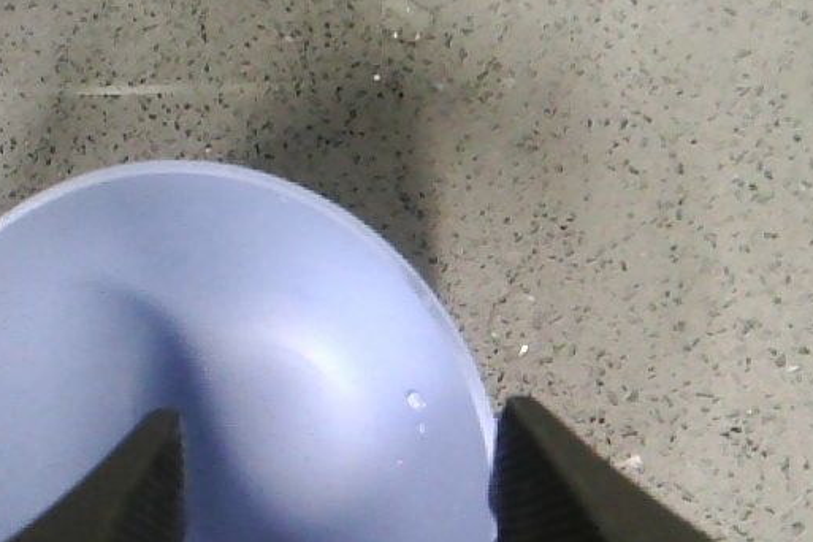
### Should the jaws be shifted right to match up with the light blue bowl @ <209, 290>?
no

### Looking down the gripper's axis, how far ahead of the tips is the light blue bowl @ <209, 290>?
Something like 0.105 meters.

